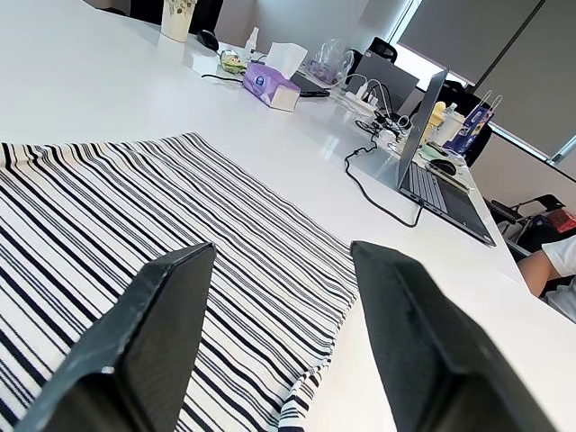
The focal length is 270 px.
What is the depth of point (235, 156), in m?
0.40
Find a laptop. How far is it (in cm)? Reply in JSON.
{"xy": [443, 198], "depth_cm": 66.6}
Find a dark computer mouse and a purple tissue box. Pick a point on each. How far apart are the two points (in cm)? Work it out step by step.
Dark computer mouse: pixel (207, 38), depth ≈ 83.7 cm
Purple tissue box: pixel (265, 81), depth ≈ 65.7 cm
Difference across the image ≈ 30.1 cm
Depth difference = 83.7 - 65.7 = 18.0 cm
Distance = √(difference across the image² + depth difference²) = √(30.1² + 18.0²) = 35.1 cm
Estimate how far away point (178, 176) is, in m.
0.31
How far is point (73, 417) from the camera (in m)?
0.05
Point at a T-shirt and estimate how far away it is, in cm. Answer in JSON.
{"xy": [561, 252], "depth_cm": 85.6}
